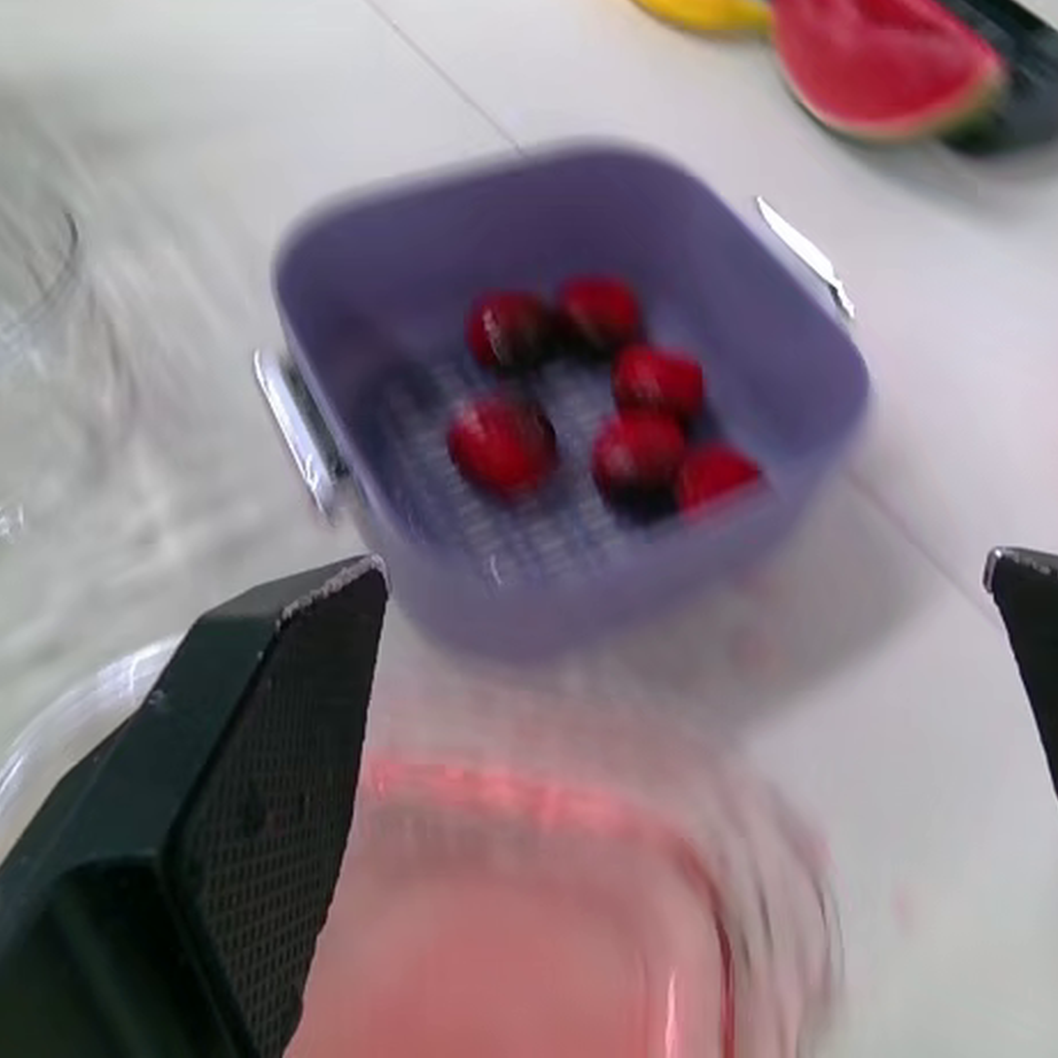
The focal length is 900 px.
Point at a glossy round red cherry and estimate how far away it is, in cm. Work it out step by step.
Location: (501, 437)
Endpoints: (487, 397), (519, 495)
Span in the image = √((519 − 487)² + (495 − 397)²) = 103 px
True span ≈ 3.4 cm
Depth = focal length × true span ÷ span in the image = 900 × 3.4 ÷ 103 = 29.7 cm
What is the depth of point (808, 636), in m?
0.277
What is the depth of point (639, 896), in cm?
22.3
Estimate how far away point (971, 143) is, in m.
0.418
